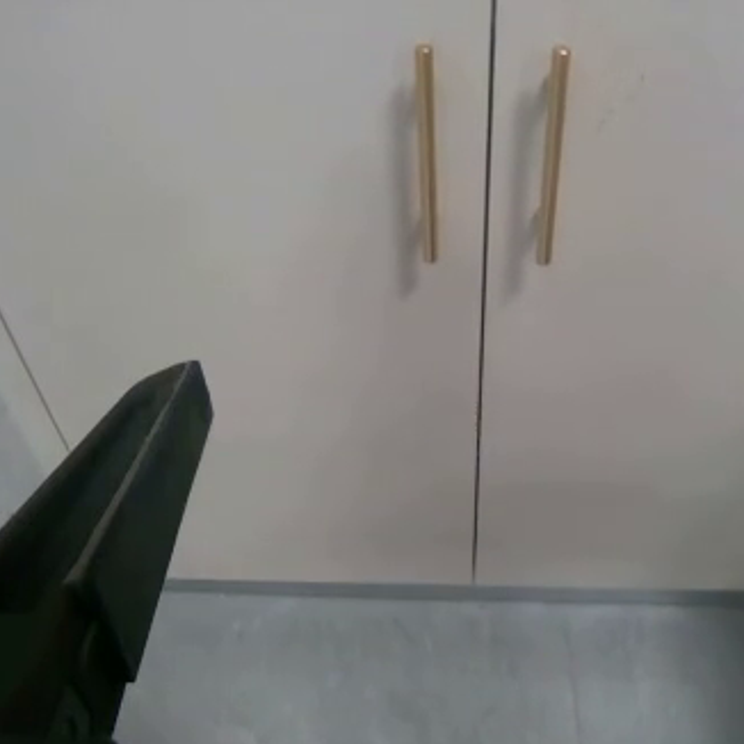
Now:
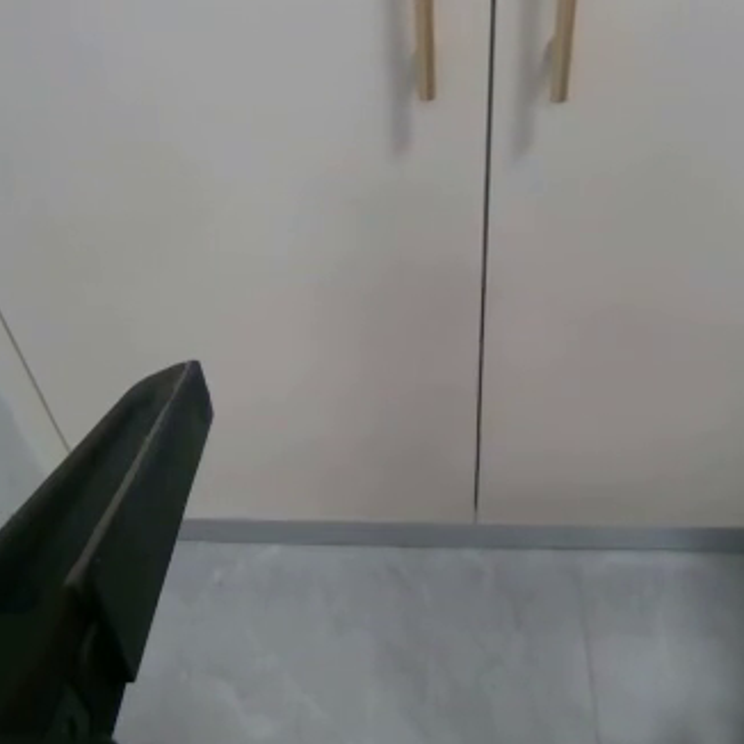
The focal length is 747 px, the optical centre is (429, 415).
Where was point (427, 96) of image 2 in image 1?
[431, 258]
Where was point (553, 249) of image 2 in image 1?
[541, 369]
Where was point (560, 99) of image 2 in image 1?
[546, 257]
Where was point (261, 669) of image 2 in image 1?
[278, 717]
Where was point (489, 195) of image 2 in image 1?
[485, 327]
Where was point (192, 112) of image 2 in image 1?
[227, 263]
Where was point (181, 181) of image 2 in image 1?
[215, 314]
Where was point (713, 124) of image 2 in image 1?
[679, 274]
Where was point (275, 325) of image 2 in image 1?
[295, 426]
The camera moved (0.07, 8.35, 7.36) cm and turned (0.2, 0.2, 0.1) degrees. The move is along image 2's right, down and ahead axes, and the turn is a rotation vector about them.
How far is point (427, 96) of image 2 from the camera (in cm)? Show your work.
Match in image 1: (431, 258)
Lens distortion: small
With the camera's turn undone = (431, 258) rotated by (-0.2, -0.2, -0.1) degrees = (428, 261)
Disparity in y = 261 - 96 = 165 px
Pixels from centre = 261 - 415 = -154 px
Depth = (focal length * move down - pixels from centre * move ahead) / disparity = (747 * 8.35 - (-154) * 7.36) / 165 = (6237.45 - (-1133.44)) / 165 = 7370.89 / 165 = 44.7 cm
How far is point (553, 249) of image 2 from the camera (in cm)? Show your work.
Match in image 1: (541, 369)
Lens distortion: small
With the camera's turn undone = (541, 369) rotated by (-0.2, -0.2, -0.1) degrees = (538, 371)
Disparity in y = 371 - 249 = 122 px
Pixels from centre = 371 - 415 = -44 px
Depth = (focal length * move down - pixels from centre * move ahead) / disparity = (747 * 8.35 - (-44) * 7.36) / 122 = (6237.45 - (-323.84)) / 122 = 6561.29 / 122 = 53.8 cm
